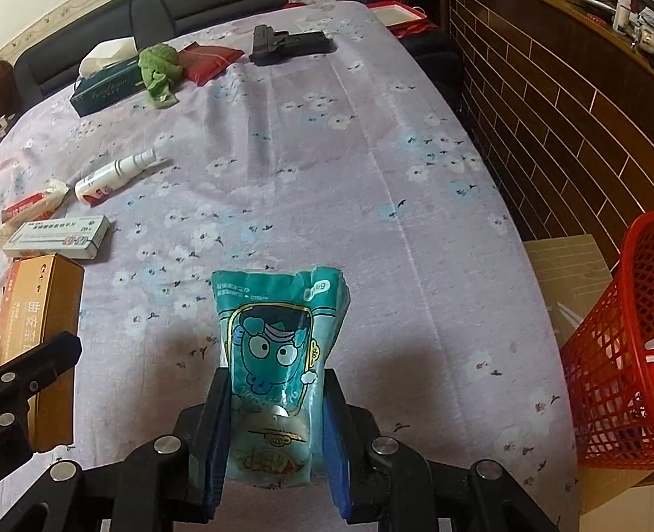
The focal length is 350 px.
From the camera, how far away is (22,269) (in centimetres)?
13.0

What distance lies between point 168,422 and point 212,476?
0.145 m

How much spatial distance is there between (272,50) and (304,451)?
46.6 cm

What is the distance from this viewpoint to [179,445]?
6.7 centimetres

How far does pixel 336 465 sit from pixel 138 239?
26.3cm

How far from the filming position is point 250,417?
0.321 ft

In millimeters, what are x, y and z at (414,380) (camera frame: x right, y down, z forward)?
(50, 62, 182)

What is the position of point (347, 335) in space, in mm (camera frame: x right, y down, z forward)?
(12, 41, 202)

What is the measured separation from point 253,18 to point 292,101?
38.4 centimetres

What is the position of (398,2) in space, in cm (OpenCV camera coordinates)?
(29.4, -92.7, 96.3)

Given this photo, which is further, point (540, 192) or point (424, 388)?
point (540, 192)

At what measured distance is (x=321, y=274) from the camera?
0.116m

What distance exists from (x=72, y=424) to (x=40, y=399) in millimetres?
24

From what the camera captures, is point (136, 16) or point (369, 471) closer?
point (369, 471)

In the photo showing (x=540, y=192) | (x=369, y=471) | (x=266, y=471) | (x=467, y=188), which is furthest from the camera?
(x=540, y=192)

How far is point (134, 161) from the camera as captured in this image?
29.9cm

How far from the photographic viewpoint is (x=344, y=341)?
201 mm

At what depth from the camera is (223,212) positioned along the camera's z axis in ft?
0.885

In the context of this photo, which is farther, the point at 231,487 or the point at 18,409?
the point at 231,487

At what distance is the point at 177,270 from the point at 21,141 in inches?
23.95

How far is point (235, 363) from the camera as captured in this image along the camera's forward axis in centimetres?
10.3

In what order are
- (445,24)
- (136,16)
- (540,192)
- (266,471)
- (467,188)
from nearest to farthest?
(266,471), (467,188), (540,192), (445,24), (136,16)

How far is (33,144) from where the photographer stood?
44.1cm
